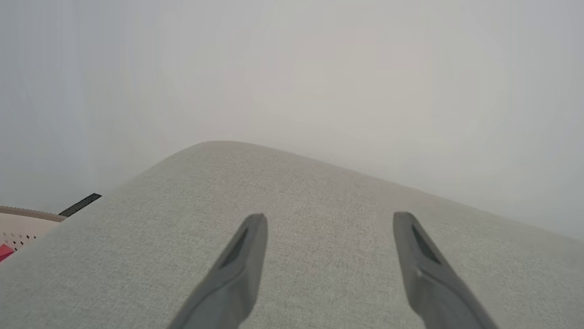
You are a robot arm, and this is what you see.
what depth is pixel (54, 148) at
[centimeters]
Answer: The distance from the camera to pixel (54, 148) is 78.9 cm.
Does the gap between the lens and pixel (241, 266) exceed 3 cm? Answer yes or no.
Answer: Yes.
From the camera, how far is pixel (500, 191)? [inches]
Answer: Pixel (500, 191) sits 23.6 in from the camera.
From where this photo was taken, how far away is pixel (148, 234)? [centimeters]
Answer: From the lens, pixel (148, 234) is about 31.2 cm away.
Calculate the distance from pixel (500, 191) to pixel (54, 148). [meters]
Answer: The straight-line distance between pixel (500, 191) and pixel (54, 148) is 0.995 m.
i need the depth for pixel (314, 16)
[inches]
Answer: The distance between the lens and pixel (314, 16) is 22.1 in.
